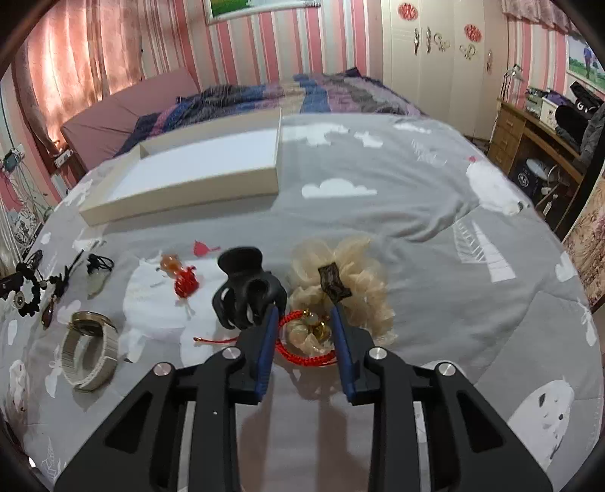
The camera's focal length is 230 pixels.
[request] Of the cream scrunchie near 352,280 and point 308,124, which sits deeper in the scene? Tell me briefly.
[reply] That would be point 308,124.
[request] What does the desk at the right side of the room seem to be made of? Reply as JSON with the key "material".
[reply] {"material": "wood"}
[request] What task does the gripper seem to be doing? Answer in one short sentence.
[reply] It seems to be picking up a red cord bracelet from among small accessories.
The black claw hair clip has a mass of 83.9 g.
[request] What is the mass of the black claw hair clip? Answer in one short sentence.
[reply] The black claw hair clip has a mass of 83.9 g.
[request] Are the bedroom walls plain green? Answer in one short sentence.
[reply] No, the walls have pink and white stripes.
